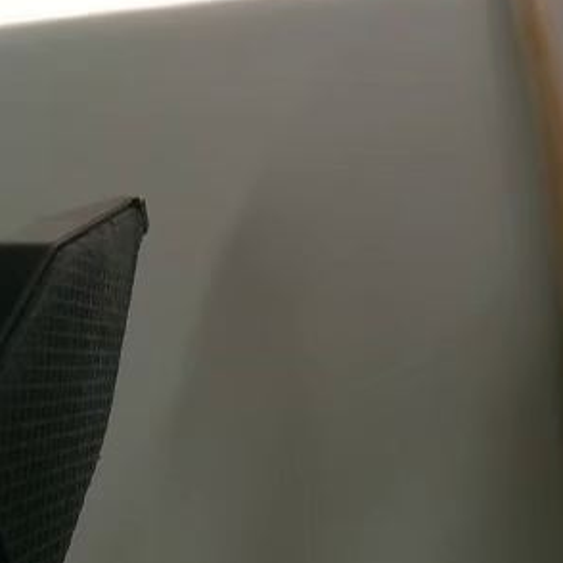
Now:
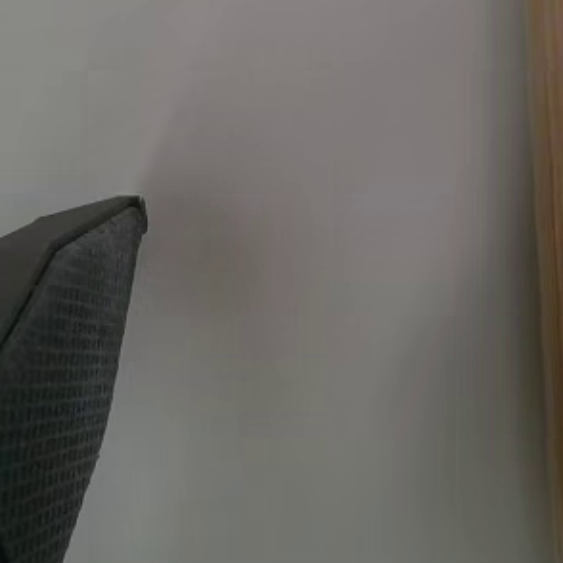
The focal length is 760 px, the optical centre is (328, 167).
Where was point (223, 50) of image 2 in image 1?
[309, 276]
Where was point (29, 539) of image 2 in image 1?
on the gripper
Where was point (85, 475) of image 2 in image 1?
on the gripper
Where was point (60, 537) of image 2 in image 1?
on the gripper
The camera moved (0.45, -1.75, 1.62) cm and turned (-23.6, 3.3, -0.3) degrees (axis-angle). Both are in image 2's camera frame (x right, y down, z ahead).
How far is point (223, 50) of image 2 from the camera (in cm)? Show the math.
Same point in image 1: (309, 276)
Lens distortion: small
Without the rotation = (309, 276) rotated by (23.6, -3.3, 0.3) degrees = (264, -43)
Shift in y = -43 - 50 = -93 px
Pixels from centre = -43 - 167 = -210 px
Depth = (focal length · move down - pixels from centre · move ahead) / shift = (760 · (-1.75) - (-210) · 1.62) / (-93) = (-1330 - (-340.2)) / (-93) = -989.8 / (-93) = 10.6 cm
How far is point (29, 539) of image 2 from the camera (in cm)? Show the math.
Same point in image 1: it moves with the camera, so can't triangulate
Estimated depth ≈ 6.5 cm
